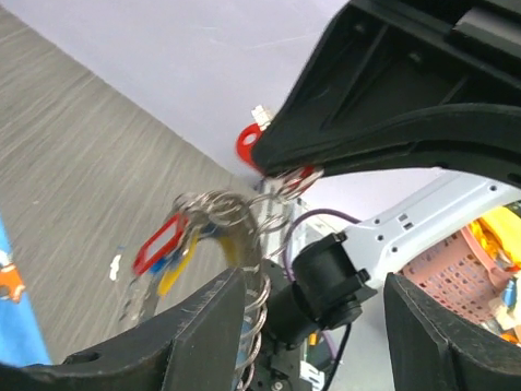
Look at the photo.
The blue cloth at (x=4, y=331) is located 27.8 cm from the end effector's fingertips.
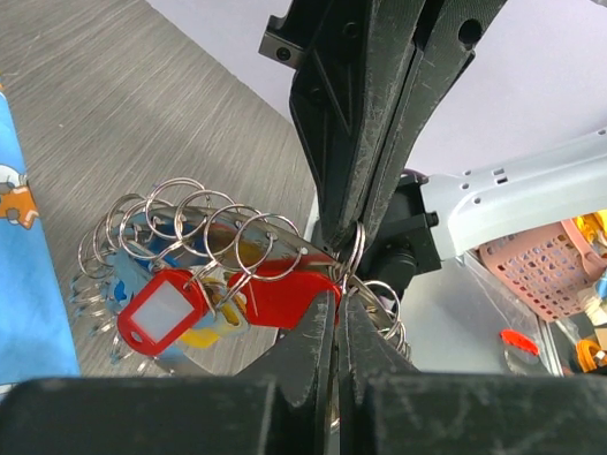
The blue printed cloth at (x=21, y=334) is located 21.8 cm from the end effector's fingertips.
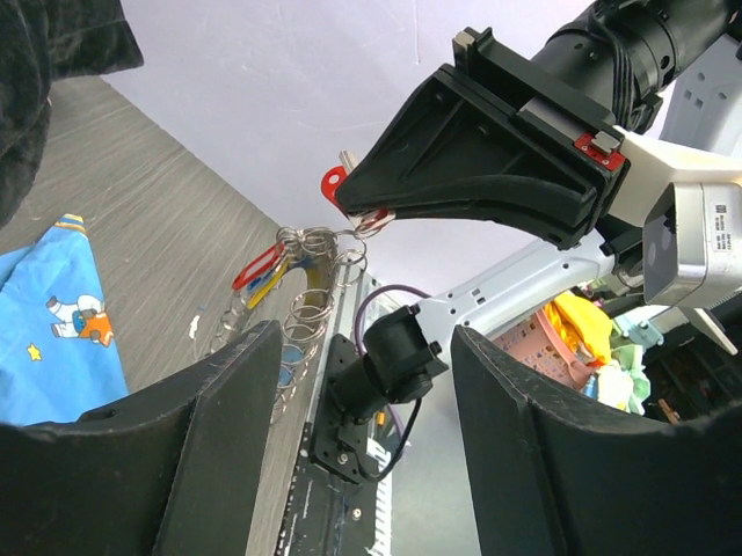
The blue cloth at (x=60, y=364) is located 29.0 cm from the end effector's fingertips.
